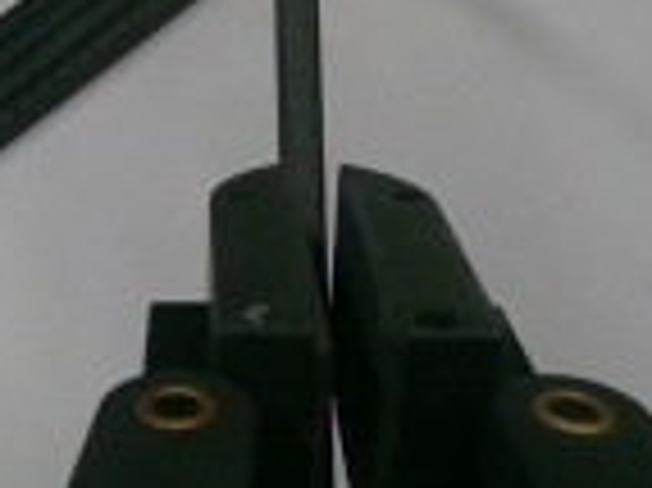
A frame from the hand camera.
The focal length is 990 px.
<question>nearer the camera? the spot at pixel x=371, y=139 or the spot at pixel x=289, y=403</question>
<answer>spot at pixel x=289, y=403</answer>
<question>Tell me the distance from the viewpoint to the spot at pixel x=2, y=116. Give it in cm.</question>
<answer>18.6</answer>
<question>How far does the camera sit from the spot at pixel x=526, y=166? Give it in cm.</question>
<answer>18.6</answer>
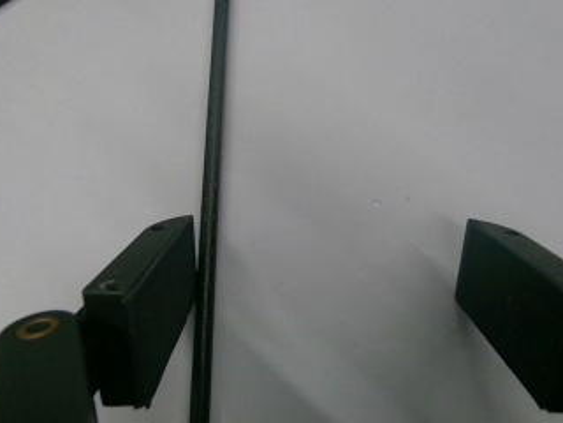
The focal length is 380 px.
<question>nearer the camera? the spot at pixel x=345, y=96 or the spot at pixel x=78, y=323</question>
<answer>spot at pixel x=78, y=323</answer>
<question>Tell me the distance from the viewpoint to the spot at pixel x=525, y=221. Give it in cm.</question>
<answer>11.7</answer>
<question>How far does the camera sit from the spot at pixel x=393, y=66? Give it in cm.</question>
<answer>13.7</answer>
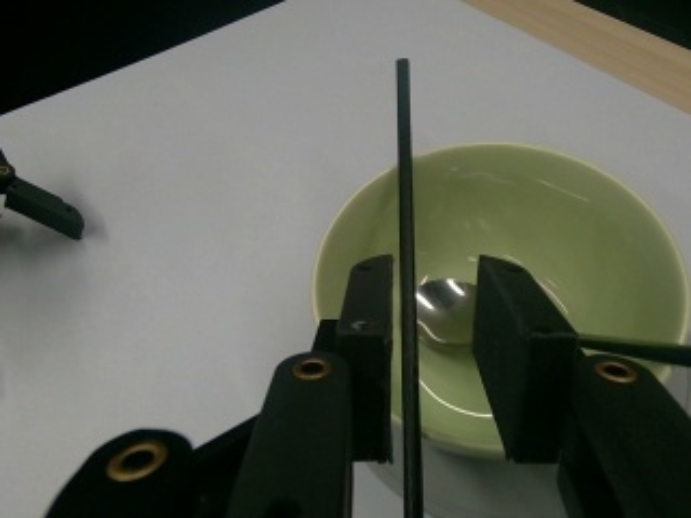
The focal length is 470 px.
<question>nearer the camera? the metal spoon at x=445, y=303 or the spot at pixel x=605, y=320</question>
<answer>spot at pixel x=605, y=320</answer>
<question>Tell me the distance from the viewpoint to the thin black stick at x=402, y=162. Give it in cm.</question>
<answer>18.5</answer>
<question>How far does the camera sit from the pale green bowl at x=581, y=216? Give it in cm.</question>
<answer>18.2</answer>
